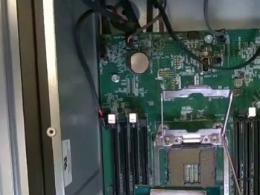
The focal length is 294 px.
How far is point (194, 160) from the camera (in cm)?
29.9
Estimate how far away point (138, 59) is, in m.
0.290
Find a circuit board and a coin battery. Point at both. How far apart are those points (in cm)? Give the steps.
Circuit board: pixel (132, 98), depth ≈ 29.9 cm
Coin battery: pixel (138, 63), depth ≈ 29.1 cm
Difference in the image plane ≈ 3.5 cm
Depth difference = 29.9 − 29.1 = 0.8 cm
Distance = √(difference in the image plane² + depth difference²) = √(3.5² + 0.8²) = 3.6 cm
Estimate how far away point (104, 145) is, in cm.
30.2
